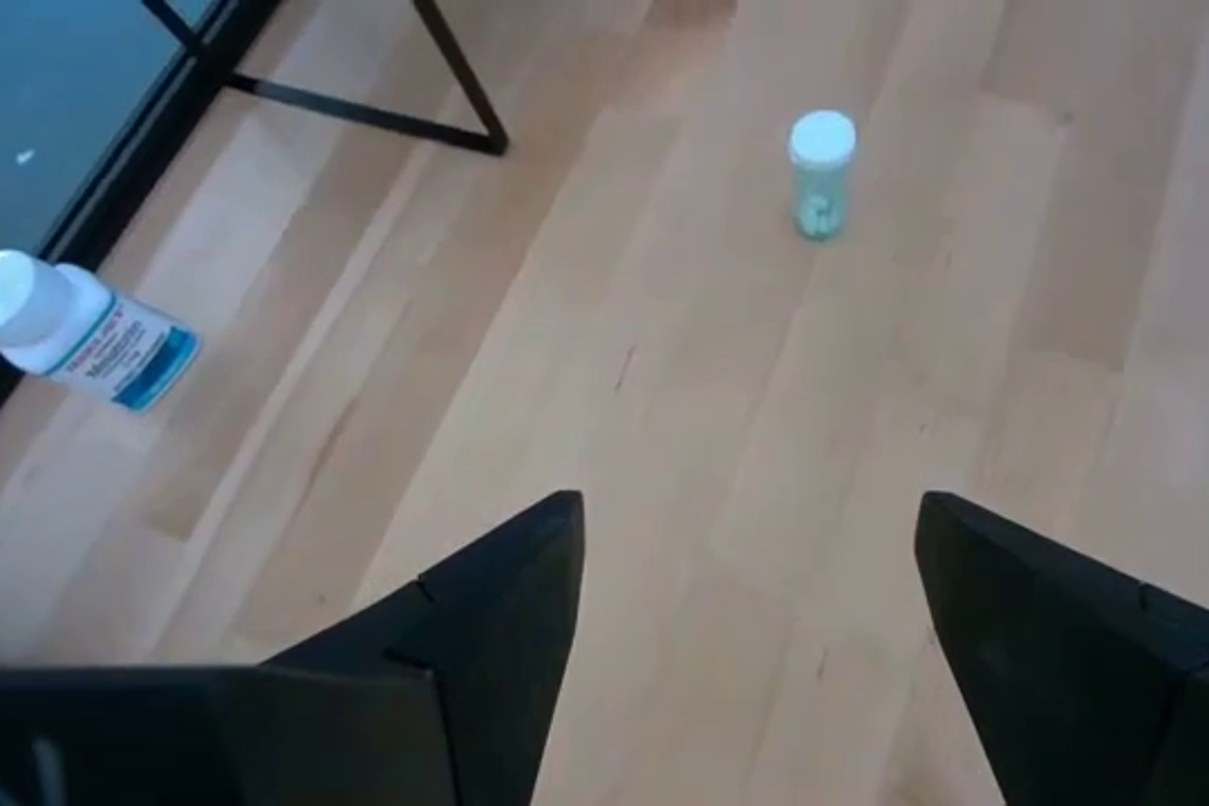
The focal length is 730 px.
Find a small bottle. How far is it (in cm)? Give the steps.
Location: (72, 332)
Opposite edges: (47, 376), (95, 280)
Apparent span = sqrt((95 - 47)^2 + (376 - 280)^2) = 107 px
Real span ≈ 4.8 cm
Depth = focal length * real span / apparent span = 730 * 4.8 / 107 = 32.7 cm
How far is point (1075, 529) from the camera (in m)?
0.29
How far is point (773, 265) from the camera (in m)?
0.35
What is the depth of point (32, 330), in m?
0.31
